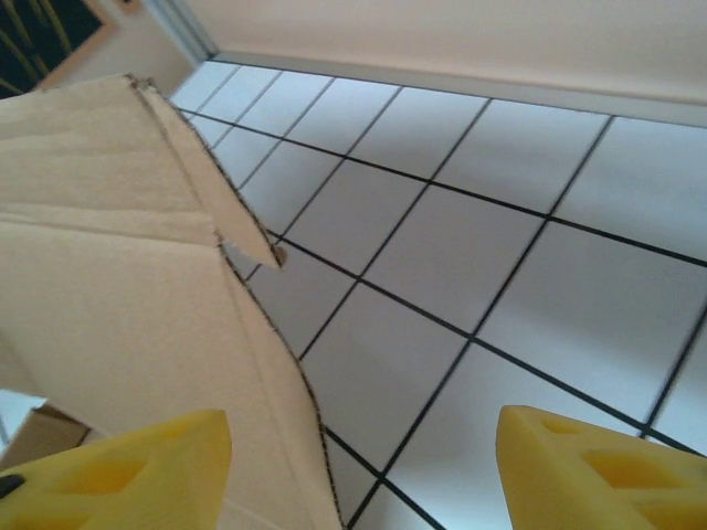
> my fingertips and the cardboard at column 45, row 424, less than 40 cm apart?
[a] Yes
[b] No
a
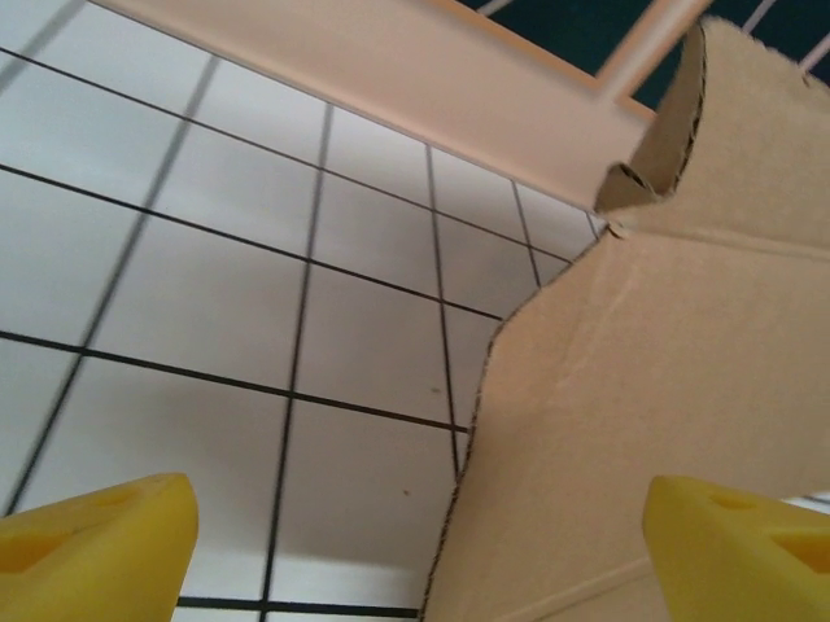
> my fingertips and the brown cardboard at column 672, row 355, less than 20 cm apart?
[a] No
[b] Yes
b
